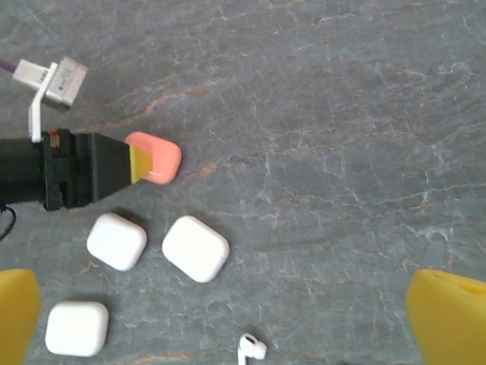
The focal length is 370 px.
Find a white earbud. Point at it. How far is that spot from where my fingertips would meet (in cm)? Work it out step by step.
Where the fingertips would meet: at (222, 286), depth ≈ 9.3 cm
White earbud: at (251, 348), depth ≈ 28.5 cm
Forward = object depth - fingertip depth = 28.5 - 9.3 = 19.2 cm
Right of the fingertips ≈ 2.3 cm
Down from the fingertips ≈ 12.1 cm
Total distance = √(forward² + right² + down²) = √(19.2² + 2.3² + 12.1²) = 22.8 cm
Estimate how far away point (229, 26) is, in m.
0.45
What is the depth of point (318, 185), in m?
0.33
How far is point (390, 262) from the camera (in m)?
0.29
